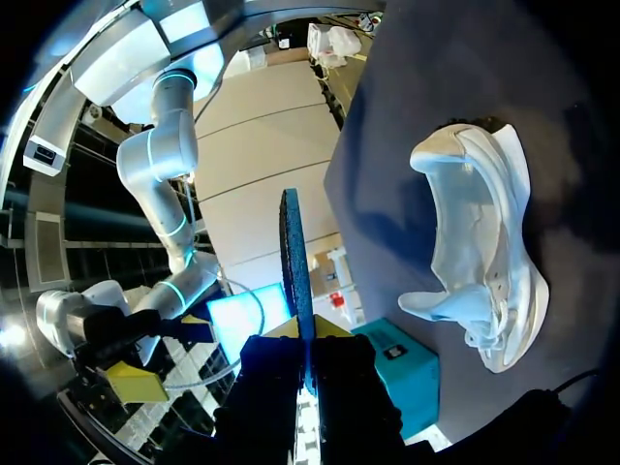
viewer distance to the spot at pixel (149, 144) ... 28.1 centimetres
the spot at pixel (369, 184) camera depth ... 51.5 centimetres
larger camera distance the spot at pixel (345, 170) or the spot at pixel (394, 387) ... the spot at pixel (345, 170)
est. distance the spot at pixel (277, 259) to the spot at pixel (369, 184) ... 185.5 centimetres
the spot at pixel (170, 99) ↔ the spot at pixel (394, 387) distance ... 81.3 centimetres
